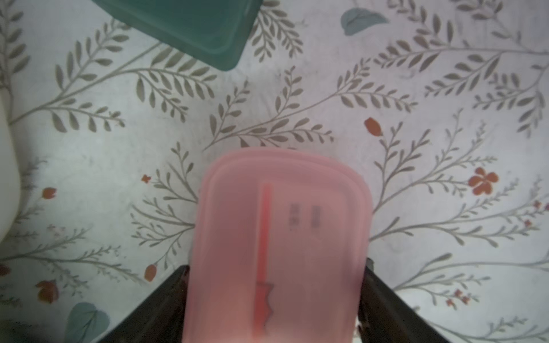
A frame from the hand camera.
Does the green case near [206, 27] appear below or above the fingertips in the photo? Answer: Above
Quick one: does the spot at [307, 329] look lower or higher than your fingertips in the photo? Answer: Lower
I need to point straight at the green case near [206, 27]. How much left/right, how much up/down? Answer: 1.1 inches left, then 3.9 inches up
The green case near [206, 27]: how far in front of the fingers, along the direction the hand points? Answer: Roughly 1.1 inches
